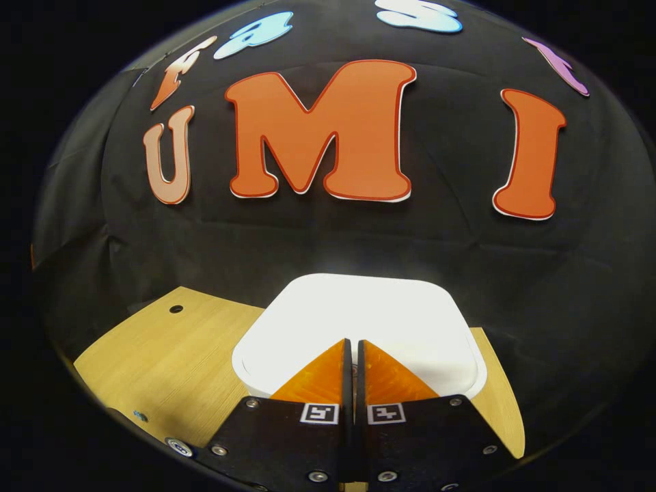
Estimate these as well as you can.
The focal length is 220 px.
Operator: Guess how far point (x=441, y=145) is from the lens. (Unit: cm) Answer in a sentence.
Robot: Seen from the camera, point (x=441, y=145) lies at a depth of 27.3 centimeters.
Operator: How distant is point (x=288, y=252) from point (x=369, y=176), in cm? Answer in a sentence.
Robot: The real-world distance between point (x=369, y=176) and point (x=288, y=252) is approximately 24.5 centimeters.
Operator: Can you tell how far point (x=369, y=176) is from the camera, in cm? Answer in a sentence.
Robot: From the viewpoint of this photo, point (x=369, y=176) is 32.9 centimeters away.
